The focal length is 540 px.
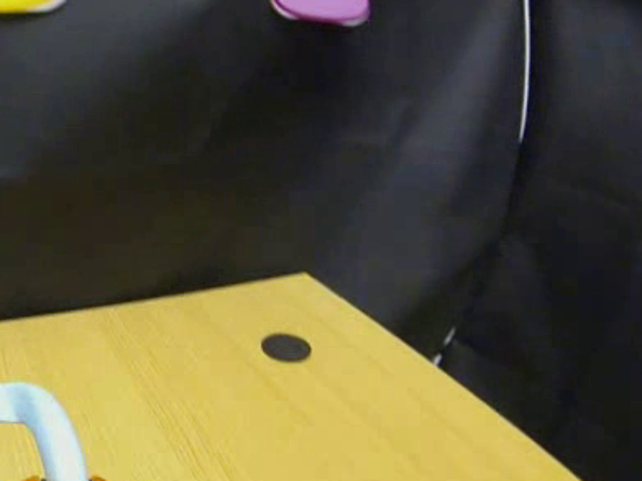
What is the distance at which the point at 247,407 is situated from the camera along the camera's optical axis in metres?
0.436

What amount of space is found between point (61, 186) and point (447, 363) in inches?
26.04

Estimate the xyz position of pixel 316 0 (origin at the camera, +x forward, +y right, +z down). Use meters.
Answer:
(0.540, 0.022, -0.299)

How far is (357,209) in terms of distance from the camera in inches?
27.61

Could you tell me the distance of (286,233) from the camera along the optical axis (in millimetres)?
658

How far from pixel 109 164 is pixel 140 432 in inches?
11.18

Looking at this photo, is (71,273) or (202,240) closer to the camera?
(71,273)

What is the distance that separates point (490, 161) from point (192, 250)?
45.4cm

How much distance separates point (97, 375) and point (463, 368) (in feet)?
2.002

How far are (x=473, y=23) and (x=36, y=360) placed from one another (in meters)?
0.769

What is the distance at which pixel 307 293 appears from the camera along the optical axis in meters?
0.658

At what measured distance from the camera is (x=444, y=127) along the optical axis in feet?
2.305

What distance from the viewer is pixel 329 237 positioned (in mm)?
705

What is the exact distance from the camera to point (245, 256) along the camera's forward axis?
63.3 cm

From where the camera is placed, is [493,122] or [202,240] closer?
[202,240]

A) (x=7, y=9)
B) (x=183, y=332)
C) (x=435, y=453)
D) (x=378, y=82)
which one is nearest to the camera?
(x=7, y=9)

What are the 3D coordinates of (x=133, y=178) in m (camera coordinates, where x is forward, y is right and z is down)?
(0.489, -0.182, -0.072)

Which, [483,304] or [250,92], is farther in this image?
[483,304]

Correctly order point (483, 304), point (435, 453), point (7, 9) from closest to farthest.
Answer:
point (7, 9) → point (435, 453) → point (483, 304)

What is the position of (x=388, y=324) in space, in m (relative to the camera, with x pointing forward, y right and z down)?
(0.768, 0.106, 0.134)

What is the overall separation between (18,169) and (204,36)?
0.237 metres

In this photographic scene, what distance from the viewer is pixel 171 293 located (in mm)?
587

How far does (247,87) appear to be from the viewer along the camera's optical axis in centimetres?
53.3
